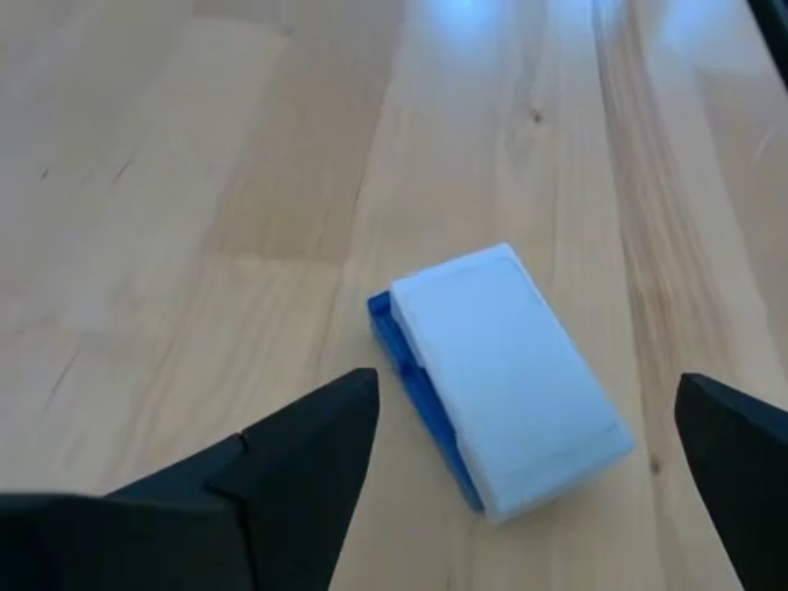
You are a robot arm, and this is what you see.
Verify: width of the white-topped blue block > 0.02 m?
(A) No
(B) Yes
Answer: (B) Yes
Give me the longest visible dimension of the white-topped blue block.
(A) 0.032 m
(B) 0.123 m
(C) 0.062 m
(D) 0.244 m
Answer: (C) 0.062 m
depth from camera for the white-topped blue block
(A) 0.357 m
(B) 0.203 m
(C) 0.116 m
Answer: (C) 0.116 m
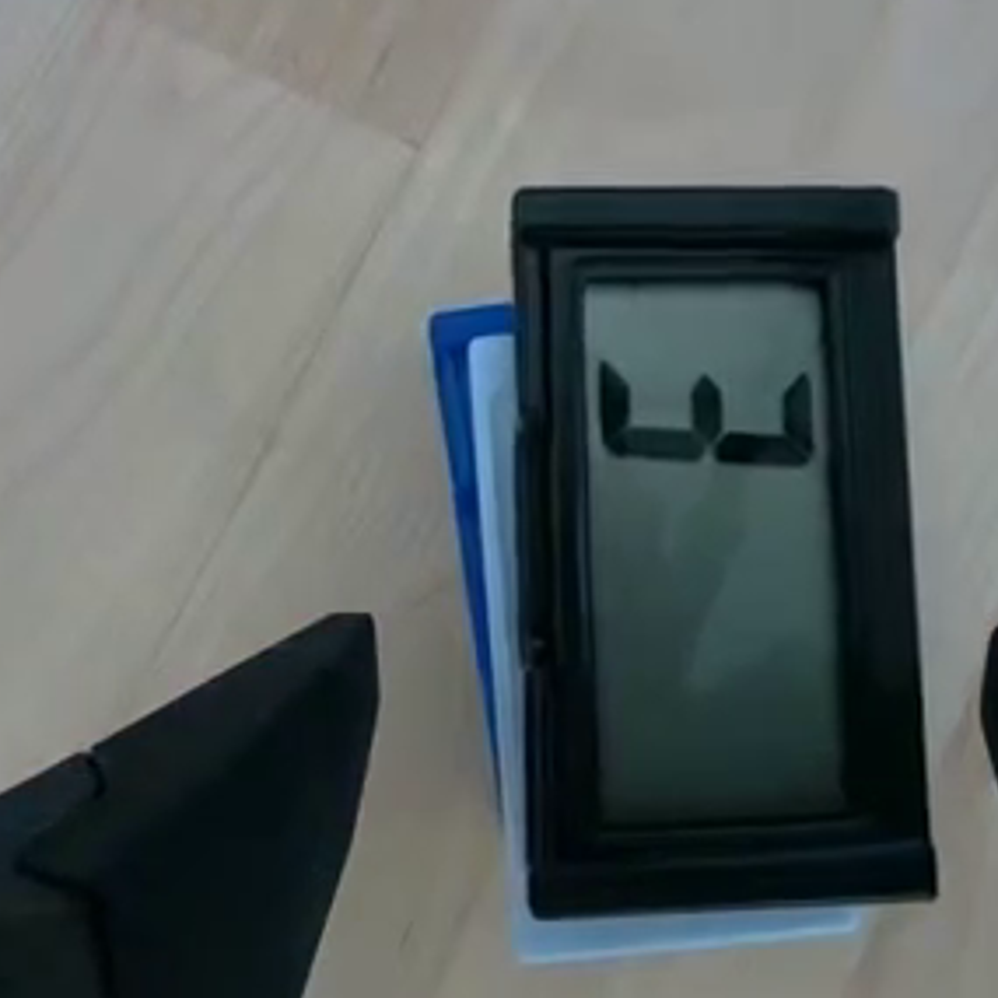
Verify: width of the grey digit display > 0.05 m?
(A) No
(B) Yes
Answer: (A) No
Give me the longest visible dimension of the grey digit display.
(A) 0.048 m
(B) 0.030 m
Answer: (A) 0.048 m
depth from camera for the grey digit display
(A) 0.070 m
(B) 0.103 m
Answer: (B) 0.103 m
